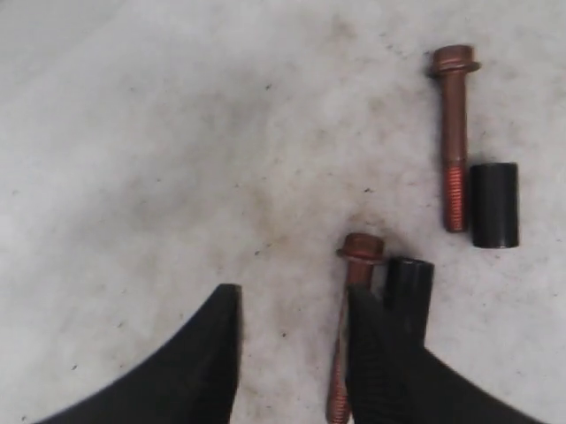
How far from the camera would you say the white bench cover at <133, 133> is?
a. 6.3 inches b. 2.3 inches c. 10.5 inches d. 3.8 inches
a
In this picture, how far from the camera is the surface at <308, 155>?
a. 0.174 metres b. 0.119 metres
a
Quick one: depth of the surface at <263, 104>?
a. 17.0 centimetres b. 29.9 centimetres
a
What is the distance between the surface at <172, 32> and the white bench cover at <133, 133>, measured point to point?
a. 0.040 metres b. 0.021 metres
a
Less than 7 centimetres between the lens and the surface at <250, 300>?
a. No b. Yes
a
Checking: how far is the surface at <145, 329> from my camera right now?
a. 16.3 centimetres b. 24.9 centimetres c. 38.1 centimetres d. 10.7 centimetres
a
